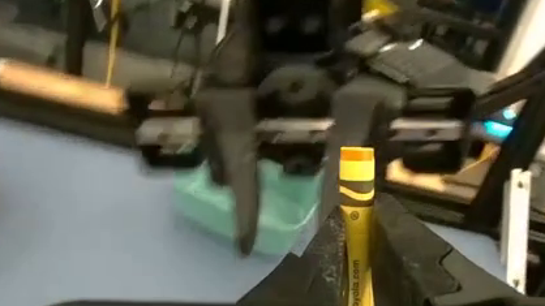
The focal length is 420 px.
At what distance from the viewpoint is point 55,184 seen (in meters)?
0.466

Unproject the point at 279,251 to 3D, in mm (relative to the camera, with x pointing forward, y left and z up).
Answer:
(429, -8, -99)

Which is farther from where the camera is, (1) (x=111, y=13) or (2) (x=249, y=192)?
(1) (x=111, y=13)

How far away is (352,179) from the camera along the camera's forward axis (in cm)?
10.0

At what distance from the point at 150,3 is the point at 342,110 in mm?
3231

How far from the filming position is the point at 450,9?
10.298 ft

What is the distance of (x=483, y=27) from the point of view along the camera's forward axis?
3028 millimetres

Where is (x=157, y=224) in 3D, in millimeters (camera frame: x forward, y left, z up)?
(443, 117, -73)

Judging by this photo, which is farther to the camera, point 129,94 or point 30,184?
point 30,184

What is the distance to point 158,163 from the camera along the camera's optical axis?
25.3cm

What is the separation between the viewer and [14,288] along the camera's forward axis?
0.346 meters

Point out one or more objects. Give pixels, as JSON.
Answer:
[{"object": "yellow crayon", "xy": [355, 242]}]

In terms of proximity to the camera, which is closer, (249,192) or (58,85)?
(249,192)

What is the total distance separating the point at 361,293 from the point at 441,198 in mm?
534

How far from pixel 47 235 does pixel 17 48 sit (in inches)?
113.43

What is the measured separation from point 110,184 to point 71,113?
6.57 inches

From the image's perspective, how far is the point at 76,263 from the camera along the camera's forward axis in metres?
0.379

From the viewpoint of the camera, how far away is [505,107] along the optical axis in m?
0.466
